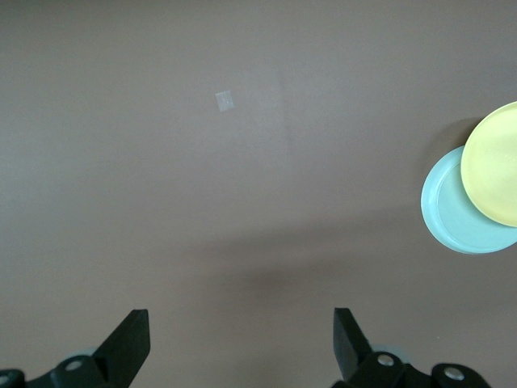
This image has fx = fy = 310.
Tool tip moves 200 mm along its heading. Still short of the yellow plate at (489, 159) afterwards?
yes
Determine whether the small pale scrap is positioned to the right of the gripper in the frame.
no
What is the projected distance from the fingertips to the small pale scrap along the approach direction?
approximately 352 mm
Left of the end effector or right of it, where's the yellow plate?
right
